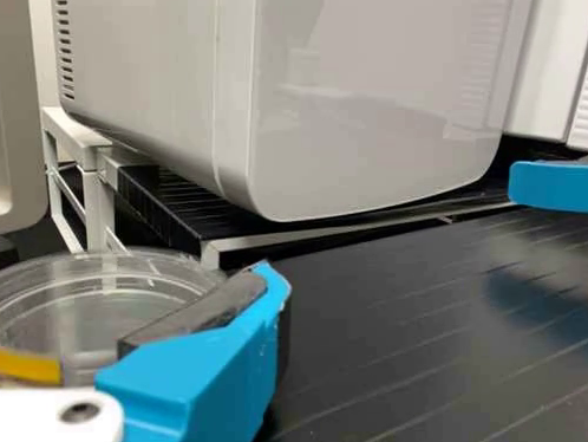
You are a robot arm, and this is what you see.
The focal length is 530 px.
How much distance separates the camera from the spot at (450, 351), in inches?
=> 8.3 in or so.
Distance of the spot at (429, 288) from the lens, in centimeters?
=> About 26.5 cm from the camera.
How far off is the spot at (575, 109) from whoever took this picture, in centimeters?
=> About 45.1 cm from the camera.
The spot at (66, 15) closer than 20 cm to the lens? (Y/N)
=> N
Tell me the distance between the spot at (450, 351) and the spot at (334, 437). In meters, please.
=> The distance is about 0.071 m.
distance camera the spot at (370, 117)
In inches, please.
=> Around 13.0 in.
